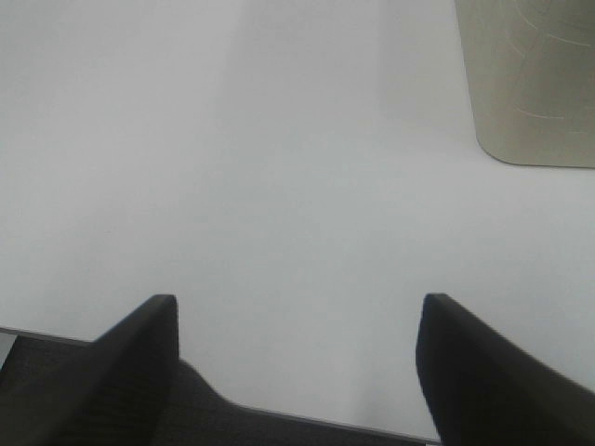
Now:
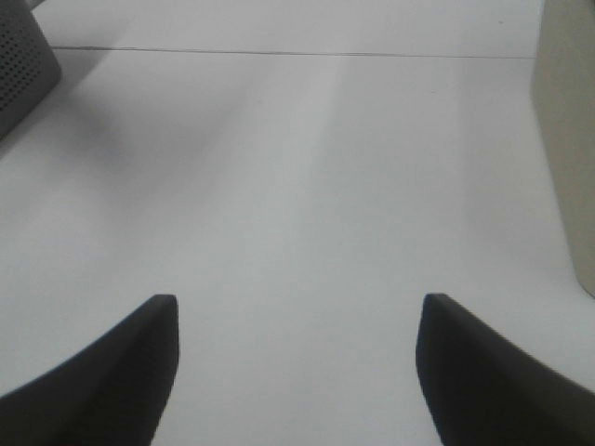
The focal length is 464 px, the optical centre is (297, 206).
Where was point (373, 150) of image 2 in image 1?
[286, 30]
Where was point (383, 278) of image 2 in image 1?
[297, 151]
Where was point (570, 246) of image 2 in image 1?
[471, 113]
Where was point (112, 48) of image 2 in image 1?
out of view
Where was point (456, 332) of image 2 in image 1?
on the gripper
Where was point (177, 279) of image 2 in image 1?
[80, 164]
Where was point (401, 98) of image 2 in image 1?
out of view
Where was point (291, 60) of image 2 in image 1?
out of view
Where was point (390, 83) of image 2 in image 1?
out of view
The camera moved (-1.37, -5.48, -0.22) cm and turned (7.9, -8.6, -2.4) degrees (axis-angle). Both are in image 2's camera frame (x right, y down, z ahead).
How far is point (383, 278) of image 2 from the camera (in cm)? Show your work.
Same point in image 1: (297, 151)
Lens distortion: small
With the camera's turn undone = (297, 151) rotated by (-7.9, 8.6, 2.4) degrees = (368, 217)
Parallax in y = 217 − 278 = -61 px
Pixels from centre = 217 − 206 = 11 px
Depth = (focal length × move down − pixels from centre × move ahead) / parallax = (464 × (-5.48) − 11 × (-0.22)) / (-61) = (-2542.72 − (-2.42)) / (-61) = -2540.3 / (-61) = 41.6 cm
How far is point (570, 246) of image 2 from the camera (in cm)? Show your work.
Same point in image 1: (471, 113)
Lens distortion: small
With the camera's turn undone = (471, 113) rotated by (-7.9, 8.6, 2.4) degrees = (555, 183)
Parallax in y = 183 − 246 = -63 px
Pixels from centre = 183 − 206 = -23 px
Depth = (focal length × move down − pixels from centre × move ahead) / parallax = (464 × (-5.48) − (-23) × (-0.22)) / (-63) = (-2542.72 − 5.06) / (-63) = -2547.78 / (-63) = 40.4 cm
